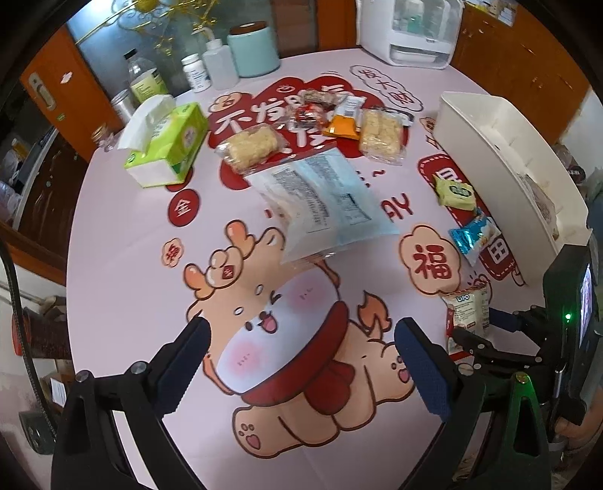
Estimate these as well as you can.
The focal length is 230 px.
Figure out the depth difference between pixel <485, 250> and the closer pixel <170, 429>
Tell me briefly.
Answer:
It's 4.9cm deeper.
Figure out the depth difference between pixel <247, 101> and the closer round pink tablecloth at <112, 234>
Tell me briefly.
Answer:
It's 8.3cm deeper.
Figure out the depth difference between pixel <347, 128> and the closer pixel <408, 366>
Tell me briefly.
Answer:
It's 20.6cm deeper.
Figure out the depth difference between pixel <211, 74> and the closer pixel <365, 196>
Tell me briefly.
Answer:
It's 11.5cm deeper.
